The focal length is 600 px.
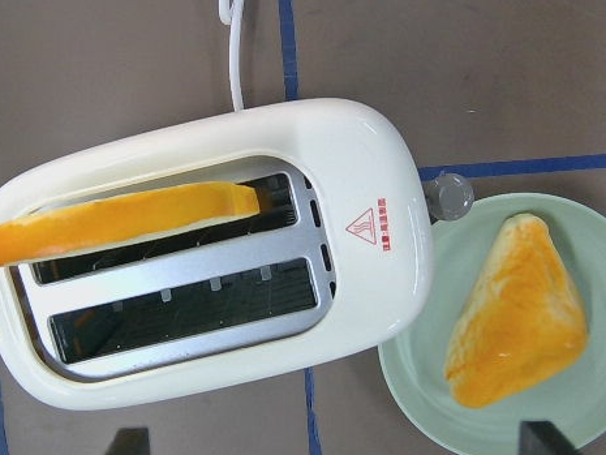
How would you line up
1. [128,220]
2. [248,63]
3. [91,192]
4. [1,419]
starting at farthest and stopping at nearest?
[1,419] → [248,63] → [91,192] → [128,220]

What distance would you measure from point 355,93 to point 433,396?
0.769ft

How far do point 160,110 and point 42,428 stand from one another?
0.267m

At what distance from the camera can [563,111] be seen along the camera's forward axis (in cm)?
43.5

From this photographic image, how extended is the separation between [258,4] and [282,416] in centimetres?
30.7

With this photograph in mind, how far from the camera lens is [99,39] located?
16.69 inches

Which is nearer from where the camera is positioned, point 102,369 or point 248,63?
point 102,369

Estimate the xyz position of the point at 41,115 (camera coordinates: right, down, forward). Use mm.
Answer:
(-190, -81, 432)

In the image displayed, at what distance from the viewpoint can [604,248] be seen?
1.434 ft

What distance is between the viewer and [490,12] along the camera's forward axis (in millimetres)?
423

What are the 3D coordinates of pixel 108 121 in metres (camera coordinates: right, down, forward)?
(-0.141, -0.077, 0.433)

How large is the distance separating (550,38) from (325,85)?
163 mm

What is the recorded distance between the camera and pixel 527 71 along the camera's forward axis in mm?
430

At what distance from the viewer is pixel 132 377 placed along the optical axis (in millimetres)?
297

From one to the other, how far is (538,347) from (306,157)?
0.771 feet

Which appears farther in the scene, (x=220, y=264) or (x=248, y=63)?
(x=248, y=63)

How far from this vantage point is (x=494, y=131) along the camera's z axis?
17.18 inches

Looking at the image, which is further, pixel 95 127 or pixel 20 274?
pixel 95 127

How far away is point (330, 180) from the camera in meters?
0.278

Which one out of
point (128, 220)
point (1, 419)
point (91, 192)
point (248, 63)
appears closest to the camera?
point (128, 220)

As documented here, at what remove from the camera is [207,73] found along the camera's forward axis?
42.8cm

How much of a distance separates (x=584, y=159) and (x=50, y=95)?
1.280 ft

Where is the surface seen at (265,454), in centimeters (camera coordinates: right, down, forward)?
(-3.0, 17.7, 47.4)
